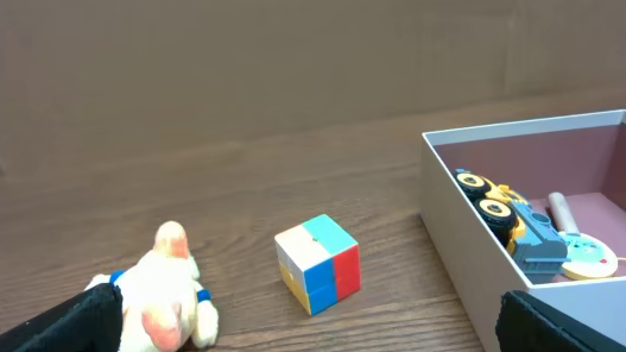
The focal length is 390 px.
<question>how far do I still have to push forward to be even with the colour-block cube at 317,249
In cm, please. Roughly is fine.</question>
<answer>16</answer>
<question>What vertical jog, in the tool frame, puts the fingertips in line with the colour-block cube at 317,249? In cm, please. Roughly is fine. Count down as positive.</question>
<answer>11</answer>
